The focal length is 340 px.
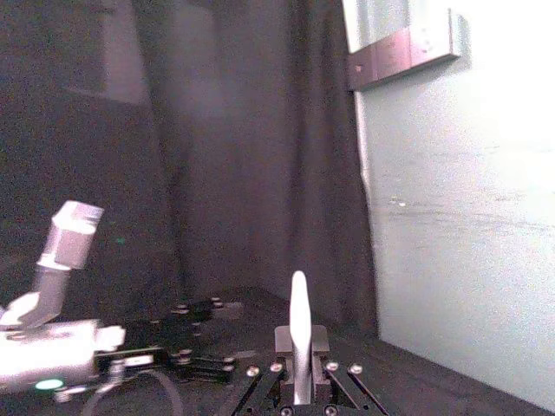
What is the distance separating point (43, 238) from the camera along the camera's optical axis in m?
0.68

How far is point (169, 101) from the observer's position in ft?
2.45

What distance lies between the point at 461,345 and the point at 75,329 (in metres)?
0.74

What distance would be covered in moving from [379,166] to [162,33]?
0.58 m

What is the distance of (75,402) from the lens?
1.472 ft

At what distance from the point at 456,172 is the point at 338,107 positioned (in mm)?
320

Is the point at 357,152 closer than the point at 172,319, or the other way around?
the point at 172,319

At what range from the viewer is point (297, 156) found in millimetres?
856

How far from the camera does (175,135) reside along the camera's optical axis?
76.1 cm

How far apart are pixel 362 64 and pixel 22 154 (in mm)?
747

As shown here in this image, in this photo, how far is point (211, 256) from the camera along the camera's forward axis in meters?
0.83

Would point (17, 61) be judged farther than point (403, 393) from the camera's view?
Yes

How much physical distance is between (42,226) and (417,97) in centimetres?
82.5

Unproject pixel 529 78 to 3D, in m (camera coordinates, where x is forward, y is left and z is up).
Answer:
(0.573, -0.428, 0.221)

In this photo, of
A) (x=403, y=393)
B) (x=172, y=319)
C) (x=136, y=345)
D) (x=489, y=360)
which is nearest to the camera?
(x=136, y=345)

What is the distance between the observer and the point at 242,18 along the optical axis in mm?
785

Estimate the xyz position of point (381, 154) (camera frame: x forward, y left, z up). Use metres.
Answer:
(0.839, -0.258, 0.133)

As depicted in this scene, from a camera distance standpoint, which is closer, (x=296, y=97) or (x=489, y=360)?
(x=489, y=360)

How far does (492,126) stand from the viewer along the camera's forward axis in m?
0.63

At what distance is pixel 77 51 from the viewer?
667 millimetres

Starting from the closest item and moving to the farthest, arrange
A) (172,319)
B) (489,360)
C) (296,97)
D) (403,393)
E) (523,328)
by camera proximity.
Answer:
(172,319) → (403,393) → (523,328) → (489,360) → (296,97)

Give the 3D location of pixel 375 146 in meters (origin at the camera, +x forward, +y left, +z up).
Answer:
(0.853, -0.245, 0.155)

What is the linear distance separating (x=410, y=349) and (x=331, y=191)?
43.8 centimetres
